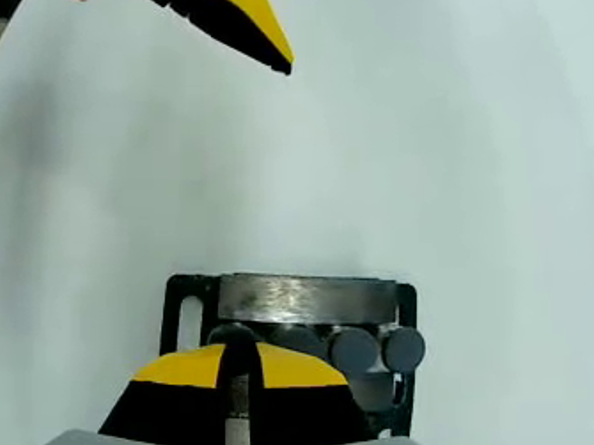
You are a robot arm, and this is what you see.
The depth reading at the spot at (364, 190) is 9 inches.
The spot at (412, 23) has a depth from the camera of 11 inches.
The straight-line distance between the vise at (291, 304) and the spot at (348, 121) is 5 inches.
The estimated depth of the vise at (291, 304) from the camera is 6 inches.
